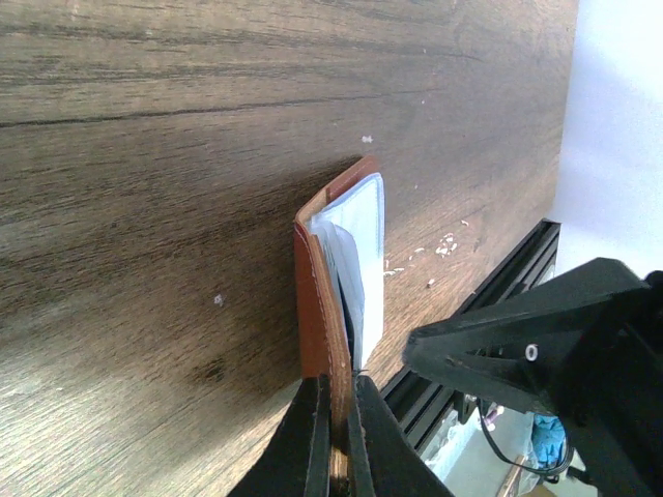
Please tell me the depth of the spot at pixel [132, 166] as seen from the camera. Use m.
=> approx. 0.114 metres
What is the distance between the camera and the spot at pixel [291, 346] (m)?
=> approx. 0.182 metres
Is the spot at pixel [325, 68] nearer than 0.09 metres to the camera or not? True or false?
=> false
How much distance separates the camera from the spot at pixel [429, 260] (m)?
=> approx. 0.284 metres
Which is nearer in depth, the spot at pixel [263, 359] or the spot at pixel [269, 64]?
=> the spot at pixel [269, 64]
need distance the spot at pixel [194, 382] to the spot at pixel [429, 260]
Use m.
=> approx. 0.186 metres
